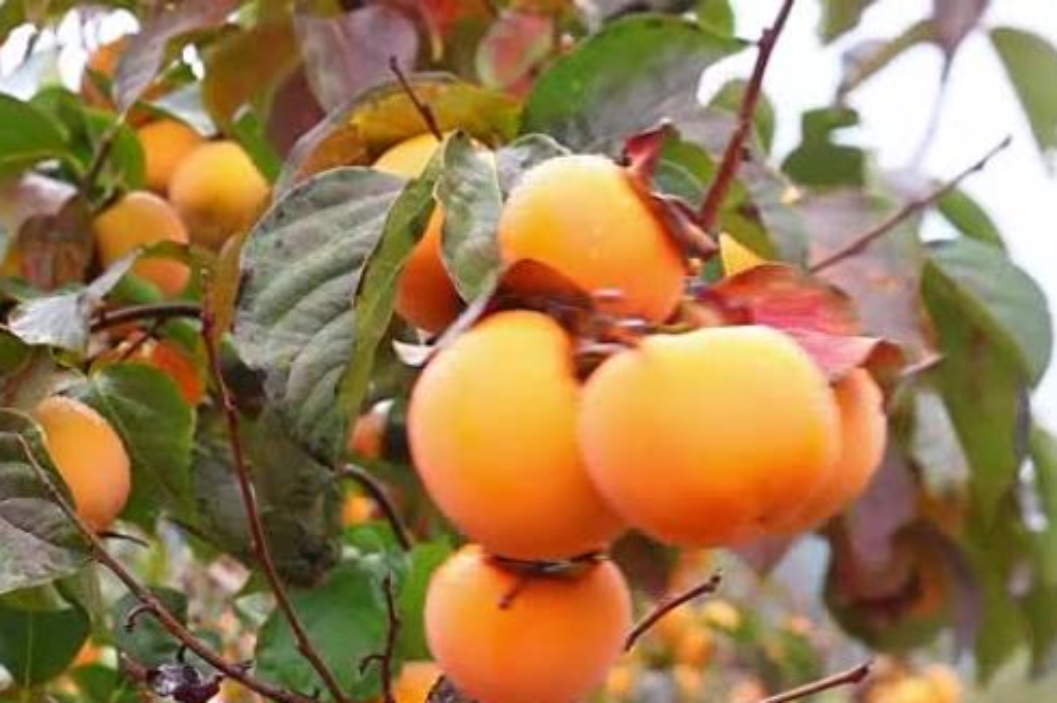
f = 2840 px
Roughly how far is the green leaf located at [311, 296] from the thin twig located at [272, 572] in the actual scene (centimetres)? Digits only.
9.5
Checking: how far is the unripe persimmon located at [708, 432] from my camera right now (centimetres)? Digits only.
71.9
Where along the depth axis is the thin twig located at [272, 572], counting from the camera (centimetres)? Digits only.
91.1
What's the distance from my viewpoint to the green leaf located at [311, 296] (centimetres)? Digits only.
87.7
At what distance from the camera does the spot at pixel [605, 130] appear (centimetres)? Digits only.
100.3
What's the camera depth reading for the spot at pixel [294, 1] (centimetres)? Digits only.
120.0
